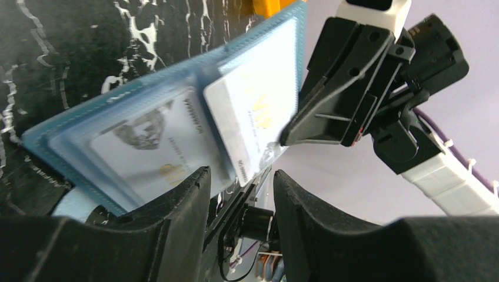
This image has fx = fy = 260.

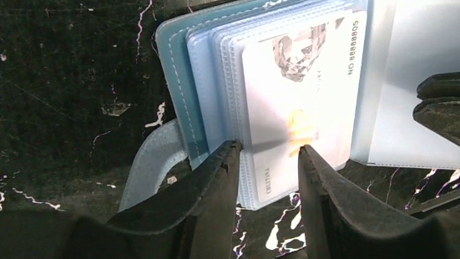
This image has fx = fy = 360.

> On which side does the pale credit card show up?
Right
